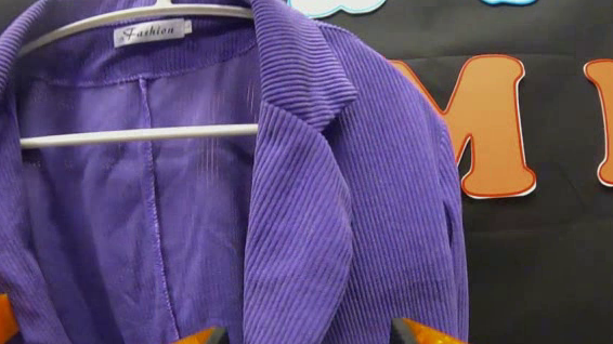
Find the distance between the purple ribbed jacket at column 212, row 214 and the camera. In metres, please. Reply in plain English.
The depth of the purple ribbed jacket at column 212, row 214 is 0.237 m.
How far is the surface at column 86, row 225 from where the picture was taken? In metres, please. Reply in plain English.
The camera is separated from the surface at column 86, row 225 by 0.230 m.
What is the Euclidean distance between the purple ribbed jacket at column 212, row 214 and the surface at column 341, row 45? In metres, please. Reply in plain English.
The direct distance between the purple ribbed jacket at column 212, row 214 and the surface at column 341, row 45 works out to 0.167 m.
